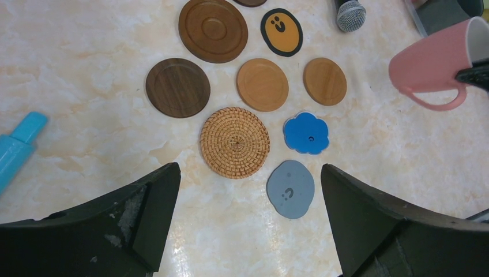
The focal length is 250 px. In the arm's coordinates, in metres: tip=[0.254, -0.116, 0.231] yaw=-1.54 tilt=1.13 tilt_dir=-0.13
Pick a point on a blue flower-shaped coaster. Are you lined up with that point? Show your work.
Blue flower-shaped coaster: pixel (304, 128)
Going straight down, the gripper lands at: (198, 185)
Offset right in the image ≈ 0.172 m
Offset up in the image ≈ 0.099 m
Image right, in the arm's axes = (cos(yaw), sin(yaw)) = (cos(-1.54), sin(-1.54)) = (0.031, -1.000)
Image up, in the arm's axes = (-sin(yaw), cos(yaw)) = (1.000, 0.031)
Move = offset right × image right + offset up × image up = 0.172 × (0.031, -1.000) + 0.099 × (1.000, 0.031) = (0.104, -0.169) m
Goal = tip + move = (0.254, -0.116) + (0.104, -0.169) = (0.358, -0.285) m
Length of the move = √(0.104² + (-0.169)²) = 0.198 m
Lined up (within 0.02 m)? 0.198 ≥ 0.02, so no
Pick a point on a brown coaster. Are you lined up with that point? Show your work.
Brown coaster: pixel (234, 139)
Going straight down, the gripper lands at: (198, 185)
Offset right in the image ≈ 0.050 m
Offset up in the image ≈ 0.068 m
Image right, in the arm's axes = (cos(yaw), sin(yaw)) = (cos(-1.54), sin(-1.54)) = (0.031, -1.000)
Image up, in the arm's axes = (-sin(yaw), cos(yaw)) = (1.000, 0.031)
Move = offset right × image right + offset up × image up = 0.050 × (0.031, -1.000) + 0.068 × (1.000, 0.031) = (0.070, -0.048) m
Goal = tip + move = (0.254, -0.116) + (0.070, -0.048) = (0.324, -0.164) m
Length of the move = √(0.070² + (-0.048)²) = 0.085 m
Lined up (within 0.02 m)? 0.085 ≥ 0.02, so no
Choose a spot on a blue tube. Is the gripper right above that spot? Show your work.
Blue tube: pixel (15, 143)
Going straight down, the gripper lands at: (198, 185)
Offset right in the image ≈ -0.201 m
Offset up in the image ≈ 0.038 m
Image right, in the arm's axes = (cos(yaw), sin(yaw)) = (cos(-1.54), sin(-1.54)) = (0.031, -1.000)
Image up, in the arm's axes = (-sin(yaw), cos(yaw)) = (1.000, 0.031)
Move = offset right × image right + offset up × image up = -0.201 × (0.031, -1.000) + 0.038 × (1.000, 0.031) = (0.032, 0.202) m
Goal = tip + move = (0.254, -0.116) + (0.032, 0.202) = (0.286, 0.086) m
Length of the move = √(0.032² + 0.202²) = 0.205 m
Lined up (within 0.02 m)? 0.205 ≥ 0.02, so no
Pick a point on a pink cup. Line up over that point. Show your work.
Pink cup: pixel (425, 66)
Going straight down, the gripper lands at: (198, 185)
Offset right in the image ≈ 0.272 m
Offset up in the image ≈ 0.156 m
Image right, in the arm's axes = (cos(yaw), sin(yaw)) = (cos(-1.54), sin(-1.54)) = (0.031, -1.000)
Image up, in the arm's axes = (-sin(yaw), cos(yaw)) = (1.000, 0.031)
Move = offset right × image right + offset up × image up = 0.272 × (0.031, -1.000) + 0.156 × (1.000, 0.031) = (0.164, -0.267) m
Goal = tip + move = (0.254, -0.116) + (0.164, -0.267) = (0.418, -0.383) m
Length of the move = √(0.164² + (-0.267)²) = 0.313 m
Lined up before moving (within 0.02 m)? 0.313 ≥ 0.02, so no
